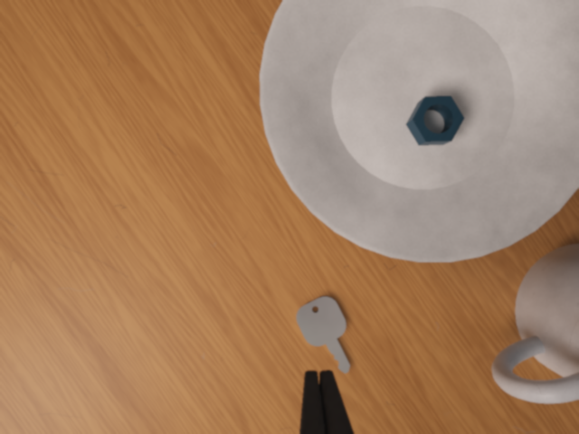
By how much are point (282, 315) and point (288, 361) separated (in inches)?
1.12

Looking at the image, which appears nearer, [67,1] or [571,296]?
[571,296]

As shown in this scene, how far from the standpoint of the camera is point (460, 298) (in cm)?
25.3

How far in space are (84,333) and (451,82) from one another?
269 millimetres

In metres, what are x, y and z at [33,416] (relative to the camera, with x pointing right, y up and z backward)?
(-0.157, -0.122, -0.255)

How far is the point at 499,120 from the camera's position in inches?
9.77

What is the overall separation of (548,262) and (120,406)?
270 mm

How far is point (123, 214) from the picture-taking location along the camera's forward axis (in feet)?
0.830

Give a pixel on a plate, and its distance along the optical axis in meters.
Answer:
(368,97), 0.248 meters

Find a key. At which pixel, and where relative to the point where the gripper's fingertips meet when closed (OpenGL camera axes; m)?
(324, 326), offset (0.010, -0.004, -0.094)

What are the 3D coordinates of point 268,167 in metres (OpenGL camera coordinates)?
(-0.013, 0.030, -0.253)

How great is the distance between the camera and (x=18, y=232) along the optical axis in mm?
253

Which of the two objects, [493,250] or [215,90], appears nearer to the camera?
[493,250]

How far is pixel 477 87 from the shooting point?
248 millimetres

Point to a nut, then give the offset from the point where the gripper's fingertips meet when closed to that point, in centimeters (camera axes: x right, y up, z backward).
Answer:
(447, 115), offset (8.1, 12.1, -8.4)

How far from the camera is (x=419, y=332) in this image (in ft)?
0.833

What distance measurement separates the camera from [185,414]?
25.5 cm

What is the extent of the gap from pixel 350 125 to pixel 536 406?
206 millimetres

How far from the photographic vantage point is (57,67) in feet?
0.827
